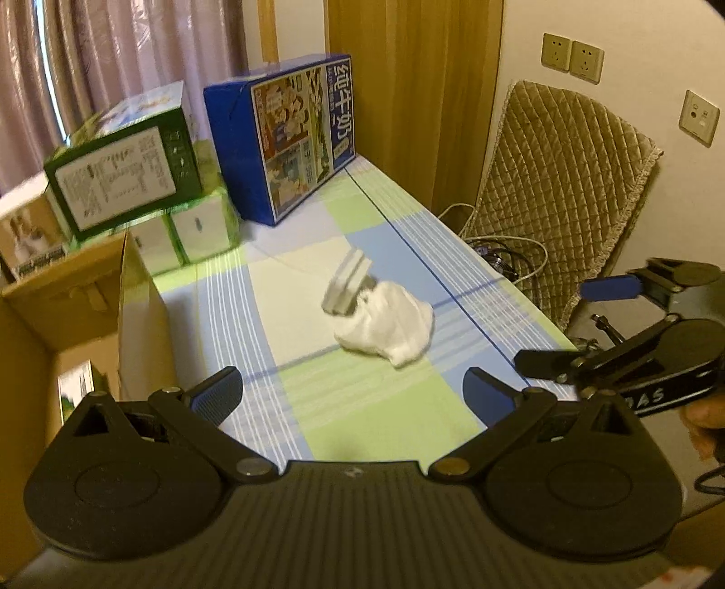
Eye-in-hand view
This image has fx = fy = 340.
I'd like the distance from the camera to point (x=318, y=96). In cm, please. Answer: About 48.6 centimeters
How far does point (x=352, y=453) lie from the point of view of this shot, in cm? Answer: About 27.2 centimeters
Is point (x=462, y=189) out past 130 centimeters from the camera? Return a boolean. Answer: False
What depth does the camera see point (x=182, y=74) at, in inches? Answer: About 40.4 inches
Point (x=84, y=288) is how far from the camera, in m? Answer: About 0.301 meters
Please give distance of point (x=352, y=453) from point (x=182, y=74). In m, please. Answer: About 1.422 meters
